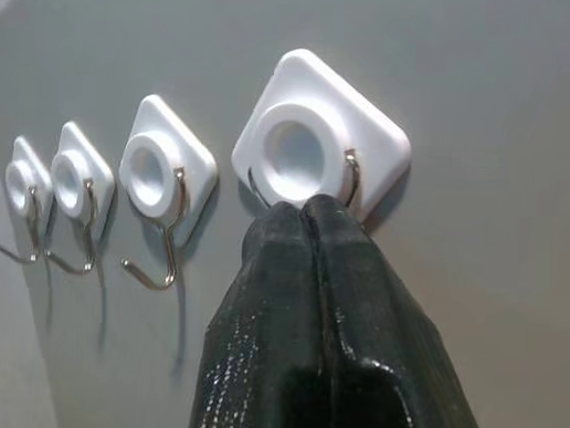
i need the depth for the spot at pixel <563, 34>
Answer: Around 7.9 centimetres.
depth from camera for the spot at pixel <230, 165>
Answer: Around 13.6 centimetres.
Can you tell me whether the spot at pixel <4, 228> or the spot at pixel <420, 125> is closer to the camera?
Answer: The spot at pixel <420, 125>.
